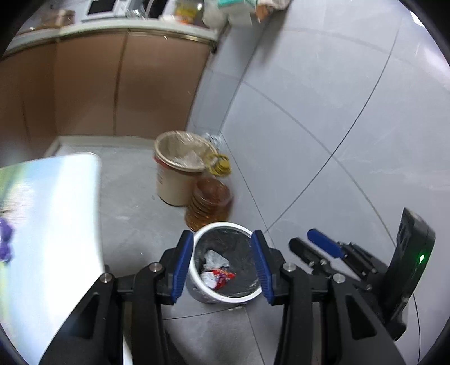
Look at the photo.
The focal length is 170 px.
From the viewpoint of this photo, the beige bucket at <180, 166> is 0.619 m away.
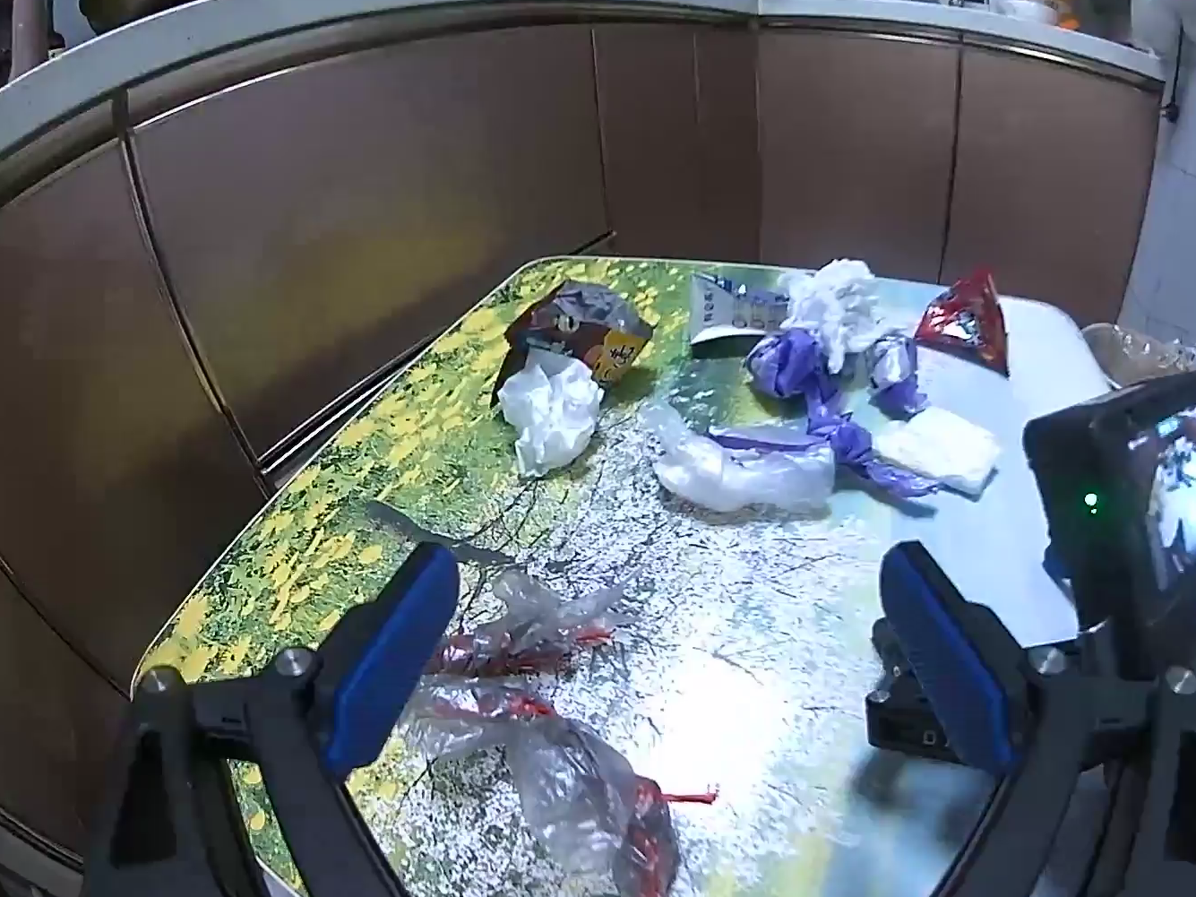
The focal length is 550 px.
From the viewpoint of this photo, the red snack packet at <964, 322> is 0.386 m away.
